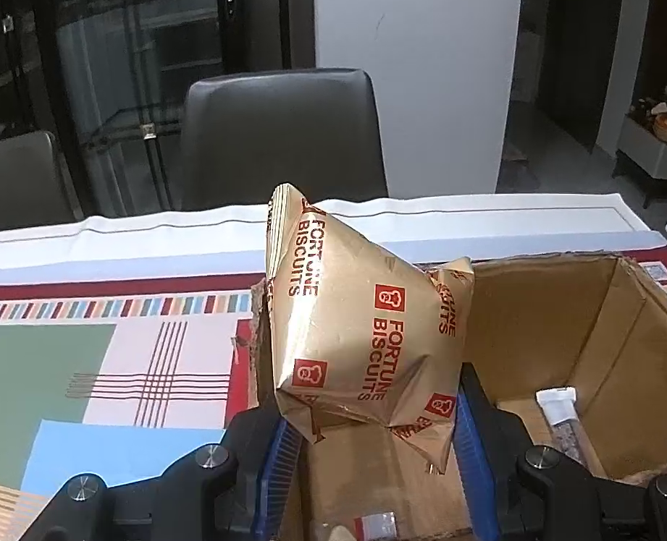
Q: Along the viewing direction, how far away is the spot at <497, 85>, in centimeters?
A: 121.9 cm
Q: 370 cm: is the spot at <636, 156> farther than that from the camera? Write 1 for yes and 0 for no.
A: 0
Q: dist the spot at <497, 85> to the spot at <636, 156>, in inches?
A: 51.5 in
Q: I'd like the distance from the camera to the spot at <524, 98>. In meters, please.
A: 3.140 m
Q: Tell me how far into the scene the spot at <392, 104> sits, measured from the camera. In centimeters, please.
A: 125.8 cm
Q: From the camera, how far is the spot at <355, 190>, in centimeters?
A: 83.6 cm
